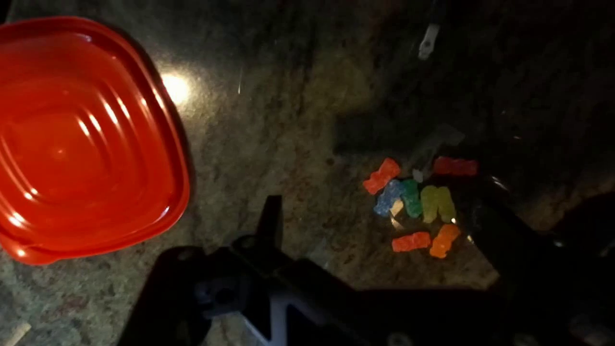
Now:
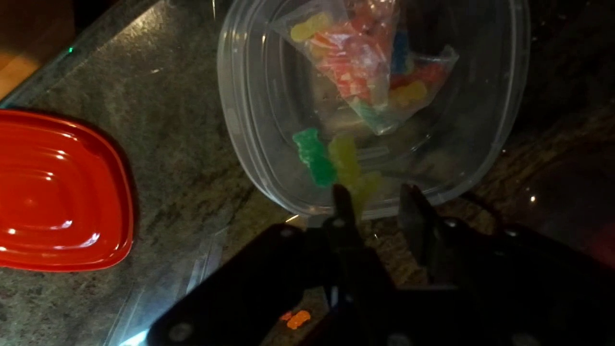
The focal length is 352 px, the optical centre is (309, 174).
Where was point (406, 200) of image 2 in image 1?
on the gripper
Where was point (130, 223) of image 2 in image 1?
[180, 149]
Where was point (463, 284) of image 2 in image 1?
on the gripper
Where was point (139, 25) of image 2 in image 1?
out of view
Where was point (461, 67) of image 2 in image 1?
out of view
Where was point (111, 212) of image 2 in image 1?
[152, 136]
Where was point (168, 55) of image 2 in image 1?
out of view
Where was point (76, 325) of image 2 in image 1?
hidden
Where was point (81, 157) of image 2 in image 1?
[94, 64]
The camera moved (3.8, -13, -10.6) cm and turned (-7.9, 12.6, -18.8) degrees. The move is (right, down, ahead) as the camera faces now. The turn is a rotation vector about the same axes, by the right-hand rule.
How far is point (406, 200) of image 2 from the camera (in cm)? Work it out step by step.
Match in image 1: it moves with the camera, so can't triangulate
Estimated depth: about 16.5 cm
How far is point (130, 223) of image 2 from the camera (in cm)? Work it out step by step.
Match in image 1: (180, 149)
Lens distortion: small
With the camera's turn undone = (180, 149) rotated by (7.9, -12.6, 18.8) degrees = (105, 34)
Shift in y = 34 - 223 = -189 px
Pixels from centre = 34 - 174 = -140 px
Depth = (focal length * move down - pixels from centre * move ahead) / shift = (352 * (-13) - (-140) * (-10.6)) / (-189) = (-4576 - 1484) / (-189) = -6060 / (-189) = 32.1 cm
